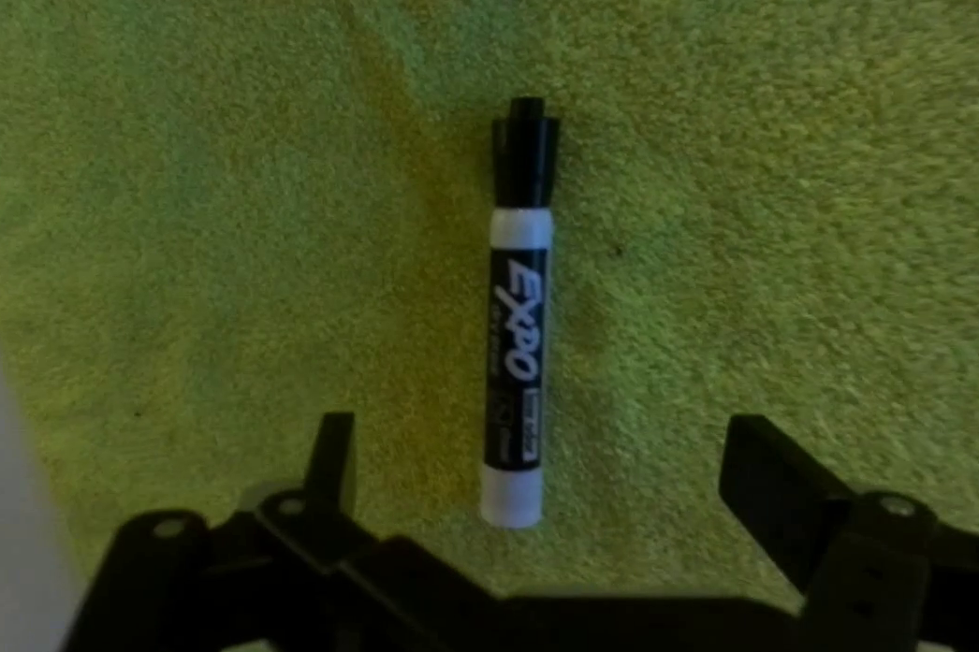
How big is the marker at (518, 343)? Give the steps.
True size ≈ 12.4 cm
Edge pixels: (512, 528), (526, 98)
Size in pixels = sqrt((526 - 512)^2 + (528 - 98)^2) = 430 px
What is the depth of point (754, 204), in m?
0.184
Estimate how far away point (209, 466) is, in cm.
25.7
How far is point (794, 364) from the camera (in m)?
0.193
